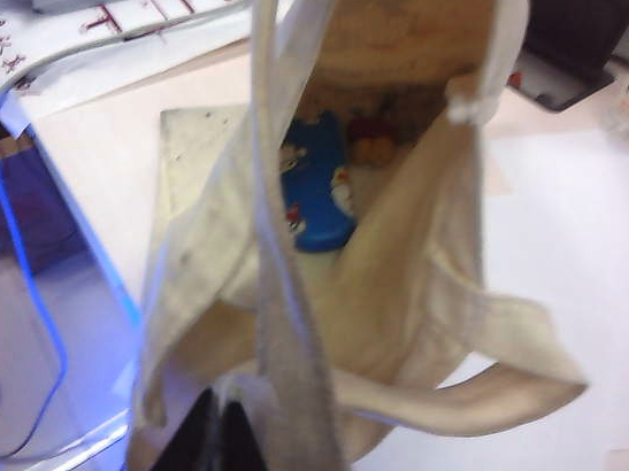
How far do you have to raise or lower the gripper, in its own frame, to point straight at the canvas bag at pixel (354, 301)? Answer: Move the gripper 154 millimeters down.
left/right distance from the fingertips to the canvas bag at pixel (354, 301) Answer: About 61 millimeters to the right, I think.
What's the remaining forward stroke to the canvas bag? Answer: Close to 190 millimeters.
